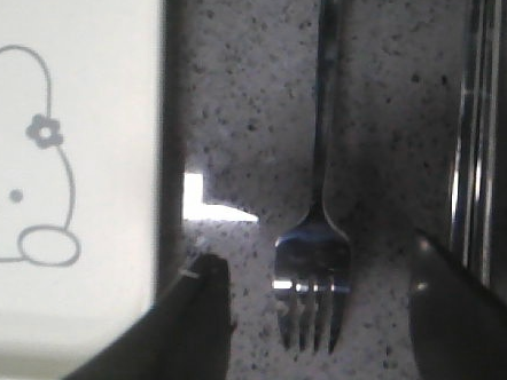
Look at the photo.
Suppose a detector swapped the horizontal pixel positions of the fork at pixel (311, 287) and the rabbit line drawing at pixel (10, 173), with x growing rightward. Would the x-value it gives the rabbit line drawing at pixel (10, 173) be too large or too small? Return JSON. Answer: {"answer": "too large"}
Between the fork at pixel (311, 287) and the rabbit line drawing at pixel (10, 173), which has the larger pixel column number, counting from the image's left edge: the fork at pixel (311, 287) or the rabbit line drawing at pixel (10, 173)? Return JSON. Answer: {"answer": "the fork"}
Trimming the image from the top edge downward, which of the rabbit line drawing at pixel (10, 173) or the fork at pixel (311, 287) stays visible longer? Return JSON. Answer: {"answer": "the fork"}
